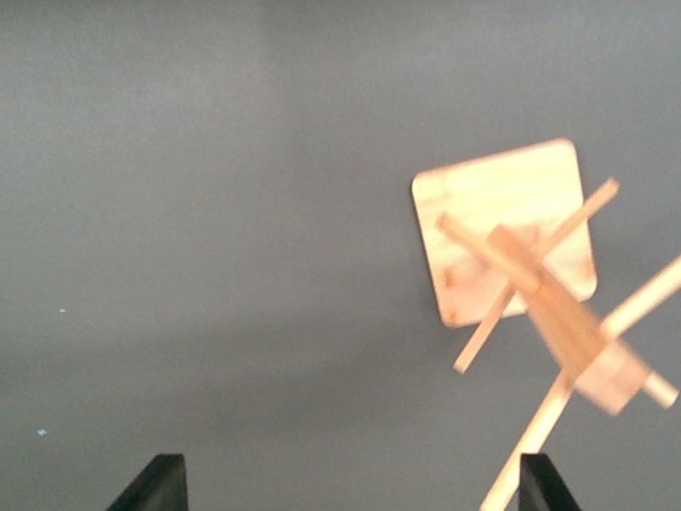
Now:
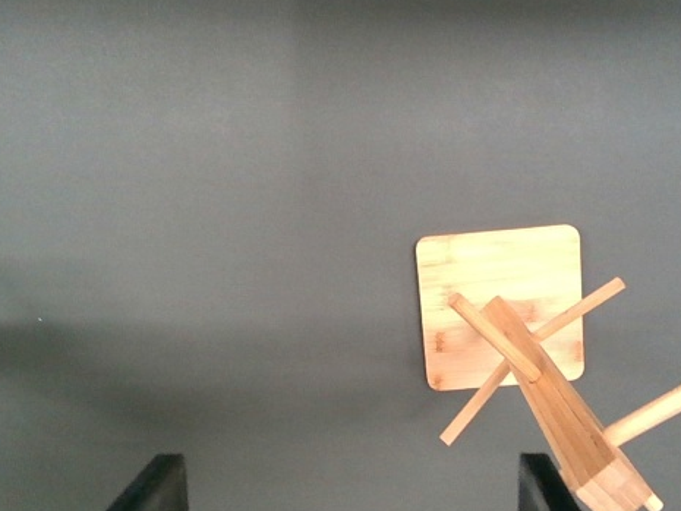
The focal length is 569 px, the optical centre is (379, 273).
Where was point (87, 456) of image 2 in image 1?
[128, 434]
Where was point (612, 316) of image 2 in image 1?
[620, 229]
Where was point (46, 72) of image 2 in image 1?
[23, 67]
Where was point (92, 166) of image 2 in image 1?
[85, 153]
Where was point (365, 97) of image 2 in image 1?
[339, 42]
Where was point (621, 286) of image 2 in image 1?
[615, 187]
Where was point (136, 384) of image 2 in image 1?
[163, 359]
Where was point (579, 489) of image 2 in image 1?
[577, 380]
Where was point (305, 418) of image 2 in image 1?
[328, 370]
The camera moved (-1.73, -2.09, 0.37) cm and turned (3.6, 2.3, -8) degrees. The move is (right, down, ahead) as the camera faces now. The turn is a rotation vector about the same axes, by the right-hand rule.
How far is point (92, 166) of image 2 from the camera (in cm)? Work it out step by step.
Same point in image 1: (85, 153)
Lens distortion: small
With the camera's turn undone = (85, 153) rotated by (-3.6, -2.3, 8) degrees = (77, 146)
Disparity in y = 146 - 166 = -20 px
Pixels from centre = 146 - 273 = -127 px
Depth = (focal length · move down - pixels from centre · move ahead) / disparity = (569 · (-2.09) - (-127) · 0.37) / (-20) = (-1189.21 - (-46.99)) / (-20) = -1142.22 / (-20) = 57.1 cm
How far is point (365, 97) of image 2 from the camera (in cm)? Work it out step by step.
Same point in image 1: (339, 42)
Lens distortion: small
With the camera's turn undone = (339, 42) rotated by (-3.6, -2.3, 8) degrees = (347, 77)
Disparity in y = 77 - 97 = -20 px
Pixels from centre = 77 - 273 = -196 px
Depth = (focal length · move down - pixels from centre · move ahead) / disparity = (569 · (-2.09) - (-196) · 0.37) / (-20) = (-1189.21 - (-72.52)) / (-20) = -1116.69 / (-20) = 55.8 cm
